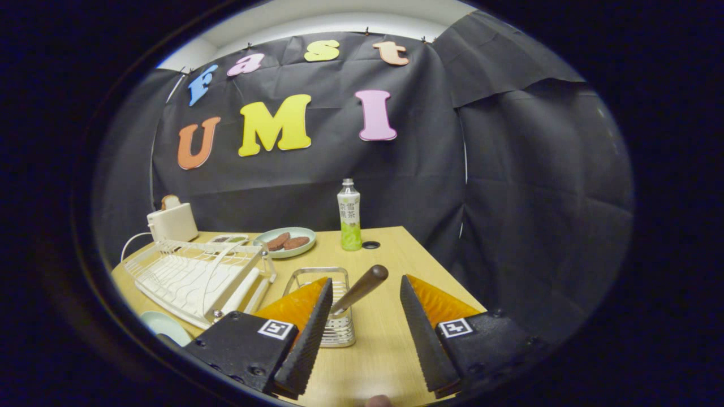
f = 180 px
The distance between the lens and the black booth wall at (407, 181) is 78 cm.
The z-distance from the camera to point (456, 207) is 83 cm.
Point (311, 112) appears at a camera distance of 66 cm.
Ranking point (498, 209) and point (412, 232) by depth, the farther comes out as point (412, 232).
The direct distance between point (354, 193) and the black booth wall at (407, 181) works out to 39 cm.
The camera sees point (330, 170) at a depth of 72 cm.
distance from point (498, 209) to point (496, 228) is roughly 10 cm
